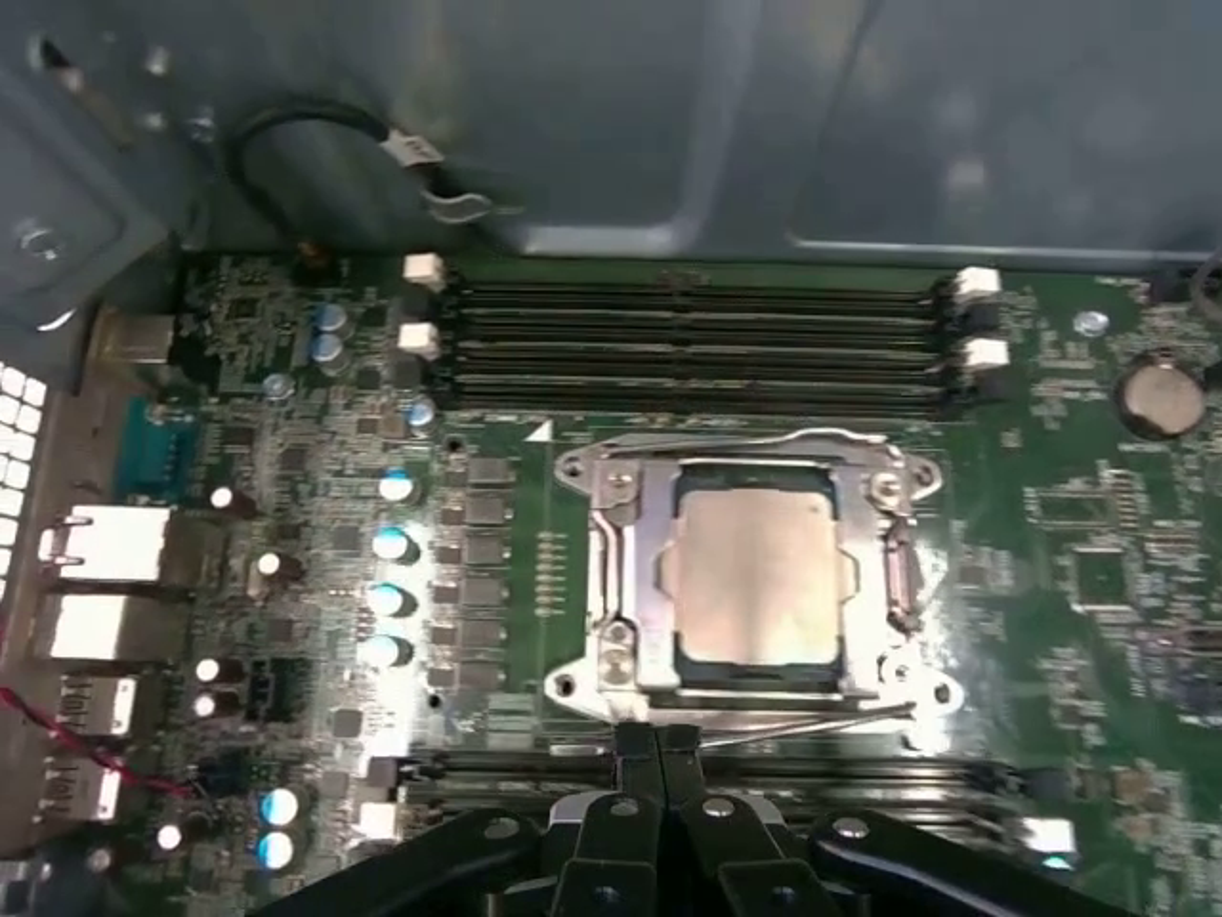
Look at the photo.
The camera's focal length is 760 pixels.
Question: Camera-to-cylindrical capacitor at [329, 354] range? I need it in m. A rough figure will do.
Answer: Looks like 0.20 meters.

